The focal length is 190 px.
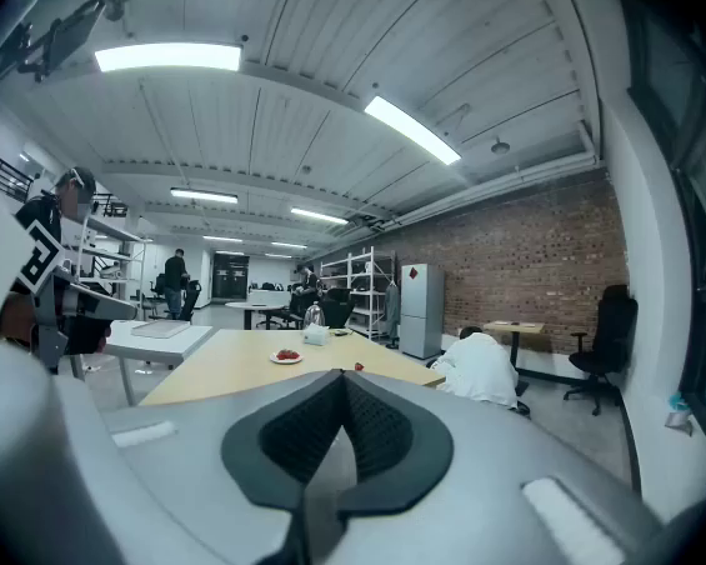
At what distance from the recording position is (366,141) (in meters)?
1.982

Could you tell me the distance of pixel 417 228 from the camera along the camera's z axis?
3611 millimetres

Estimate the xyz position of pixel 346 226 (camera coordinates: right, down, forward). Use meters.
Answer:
(-0.152, -1.387, 4.583)

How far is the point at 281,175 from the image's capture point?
104.94 inches

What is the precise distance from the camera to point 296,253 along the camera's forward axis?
5.575 m

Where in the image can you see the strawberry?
(359,368)

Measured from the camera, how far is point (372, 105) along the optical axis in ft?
3.738

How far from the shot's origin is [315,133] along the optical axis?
5.999ft

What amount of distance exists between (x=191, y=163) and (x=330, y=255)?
13.801 feet

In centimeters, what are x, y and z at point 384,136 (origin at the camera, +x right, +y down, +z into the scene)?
(37.8, -170.6, 187.6)

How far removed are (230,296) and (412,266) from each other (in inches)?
192.44

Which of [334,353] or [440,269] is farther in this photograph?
[440,269]

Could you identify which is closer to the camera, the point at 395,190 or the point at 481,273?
the point at 481,273

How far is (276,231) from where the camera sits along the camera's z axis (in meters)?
5.002

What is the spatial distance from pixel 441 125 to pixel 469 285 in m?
2.254

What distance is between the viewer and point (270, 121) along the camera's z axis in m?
1.586

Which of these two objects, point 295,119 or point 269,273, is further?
point 269,273

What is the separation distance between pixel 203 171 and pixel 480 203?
4339 millimetres
